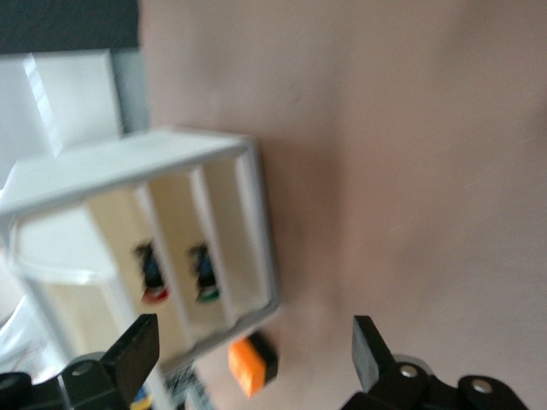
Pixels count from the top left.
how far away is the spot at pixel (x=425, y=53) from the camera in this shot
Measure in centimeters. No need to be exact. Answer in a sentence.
The photo places the spot at pixel (x=425, y=53) at a depth of 23 cm.
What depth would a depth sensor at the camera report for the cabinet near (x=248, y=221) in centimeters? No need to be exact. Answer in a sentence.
The photo places the cabinet near (x=248, y=221) at a depth of 48 cm.
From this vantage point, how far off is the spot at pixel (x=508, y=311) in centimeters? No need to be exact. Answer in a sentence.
The estimated depth of the spot at pixel (x=508, y=311) from the camera is 24 cm.
